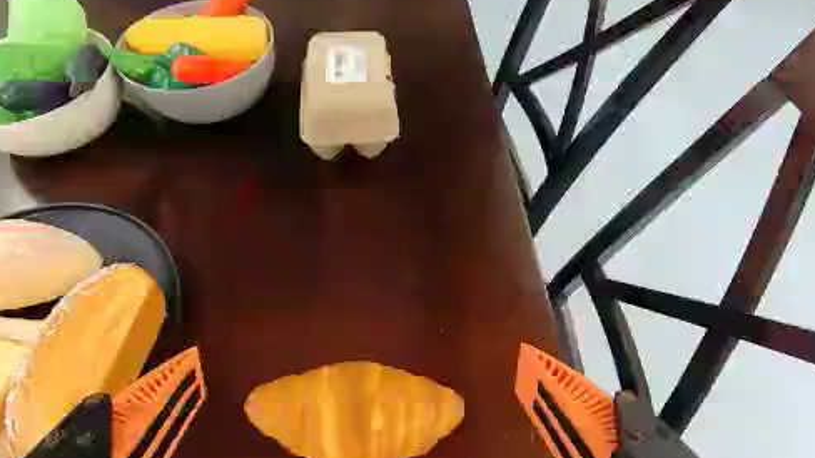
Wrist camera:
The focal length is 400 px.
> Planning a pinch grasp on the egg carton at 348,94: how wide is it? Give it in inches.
Somewhere near 3.6 in.
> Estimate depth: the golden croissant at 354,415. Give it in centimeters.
Depth: 24.5 cm.
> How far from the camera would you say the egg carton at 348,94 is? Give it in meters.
Around 0.376 m.
